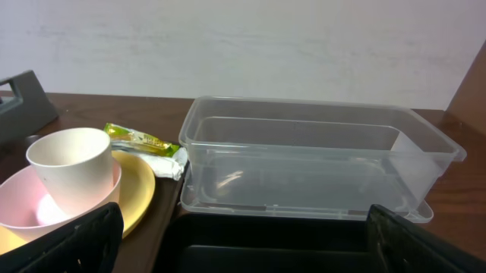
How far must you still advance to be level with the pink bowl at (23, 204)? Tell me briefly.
Around 0.139 m forward.
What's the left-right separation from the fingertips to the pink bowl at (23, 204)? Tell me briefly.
Maybe 0.240 m to the left.
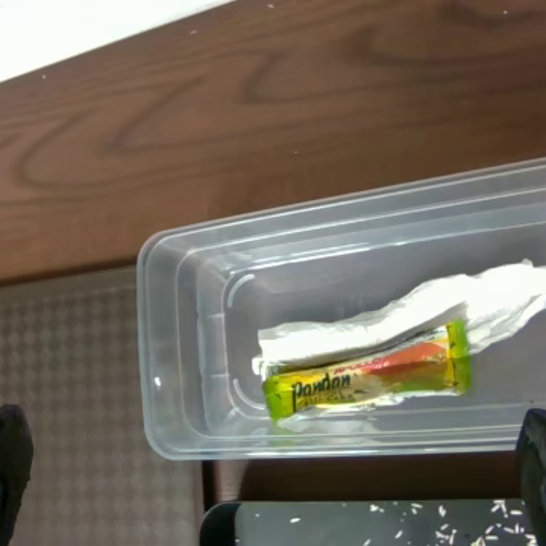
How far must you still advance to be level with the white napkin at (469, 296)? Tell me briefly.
Around 0.205 m forward.
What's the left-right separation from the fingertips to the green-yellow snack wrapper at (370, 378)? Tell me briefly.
Maybe 0.065 m to the right.
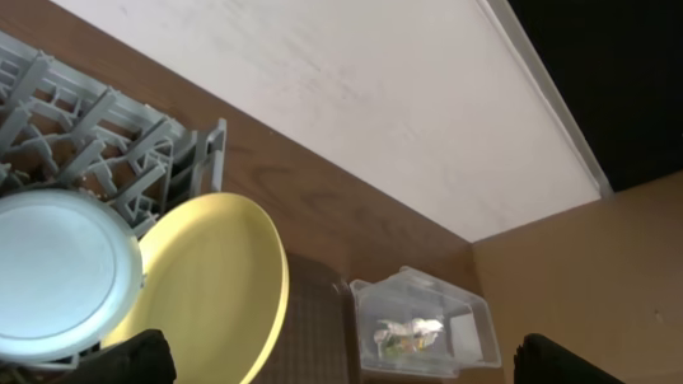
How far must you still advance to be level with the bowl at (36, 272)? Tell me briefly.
Around 0.131 m forward.
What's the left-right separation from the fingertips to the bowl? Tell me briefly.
Maybe 0.184 m to the left.
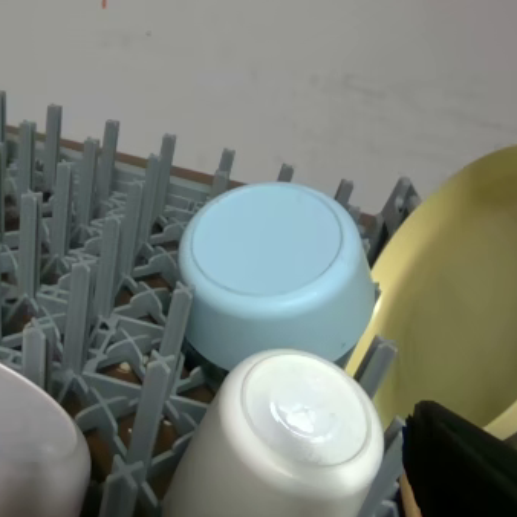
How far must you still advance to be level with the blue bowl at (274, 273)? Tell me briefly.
Around 0.146 m forward.
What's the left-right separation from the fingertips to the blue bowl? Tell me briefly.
Maybe 0.038 m to the right.
